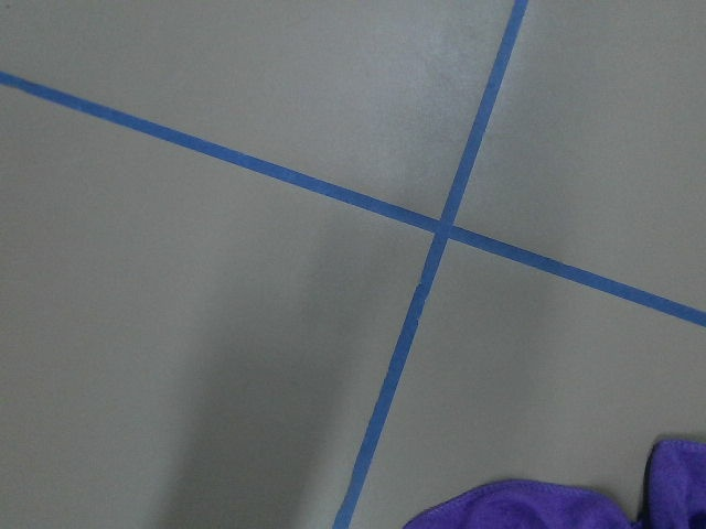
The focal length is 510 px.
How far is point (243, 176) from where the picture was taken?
37.3cm

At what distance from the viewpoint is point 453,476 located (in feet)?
1.116

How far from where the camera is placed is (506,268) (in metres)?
0.362

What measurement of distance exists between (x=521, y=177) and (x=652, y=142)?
0.103m

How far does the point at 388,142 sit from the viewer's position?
0.378 metres

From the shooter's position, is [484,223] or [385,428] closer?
[385,428]

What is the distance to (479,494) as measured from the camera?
0.333 m

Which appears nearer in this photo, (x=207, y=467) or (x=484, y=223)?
(x=207, y=467)

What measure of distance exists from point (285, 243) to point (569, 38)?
269mm

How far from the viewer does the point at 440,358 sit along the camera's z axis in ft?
1.156

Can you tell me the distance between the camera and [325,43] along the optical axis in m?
0.391

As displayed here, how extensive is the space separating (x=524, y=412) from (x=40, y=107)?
417 mm

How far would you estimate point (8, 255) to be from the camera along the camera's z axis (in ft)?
1.194

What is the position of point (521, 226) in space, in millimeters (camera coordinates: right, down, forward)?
(120, -26, 367)

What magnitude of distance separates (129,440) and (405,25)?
0.361 m

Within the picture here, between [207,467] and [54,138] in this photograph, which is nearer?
[207,467]

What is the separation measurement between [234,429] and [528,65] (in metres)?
0.341

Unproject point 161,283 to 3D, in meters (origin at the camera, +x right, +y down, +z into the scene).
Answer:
(-0.136, 0.015, 0.360)

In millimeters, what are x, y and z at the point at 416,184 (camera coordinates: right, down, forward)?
(45, -57, 372)

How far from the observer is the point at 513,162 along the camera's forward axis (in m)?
0.375

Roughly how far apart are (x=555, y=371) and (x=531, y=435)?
0.046m
